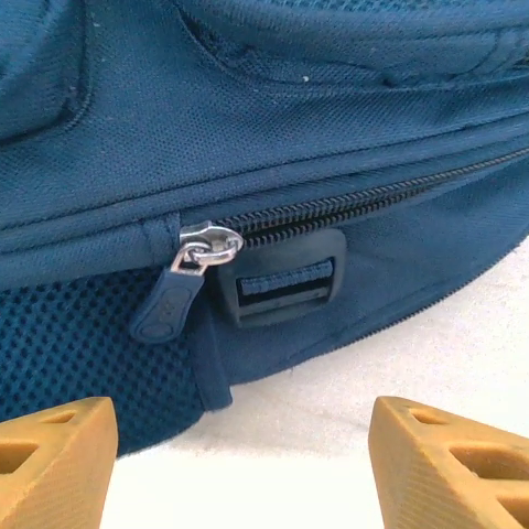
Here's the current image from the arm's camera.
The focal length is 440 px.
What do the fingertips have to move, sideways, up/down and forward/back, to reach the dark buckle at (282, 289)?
10 mm to the right, 15 mm up, 30 mm forward
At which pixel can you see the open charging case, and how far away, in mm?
This photo doesn't show any open charging case.
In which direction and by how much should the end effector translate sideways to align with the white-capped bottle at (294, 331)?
There isn't a white-capped bottle in this view.
